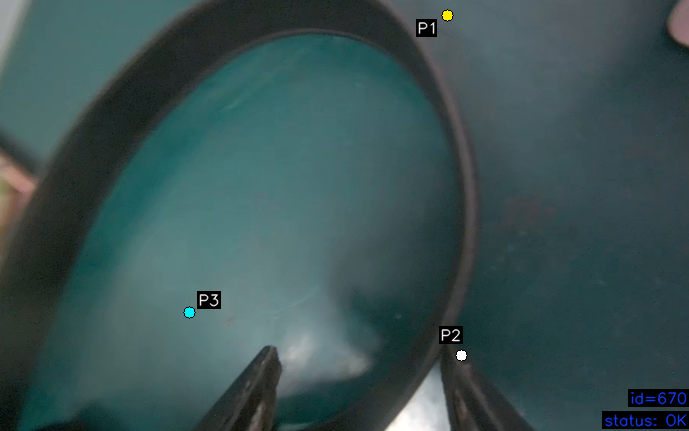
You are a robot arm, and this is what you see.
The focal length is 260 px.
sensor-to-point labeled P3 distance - 156 mm
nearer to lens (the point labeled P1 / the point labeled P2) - the point labeled P2
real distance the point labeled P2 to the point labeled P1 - 139 mm
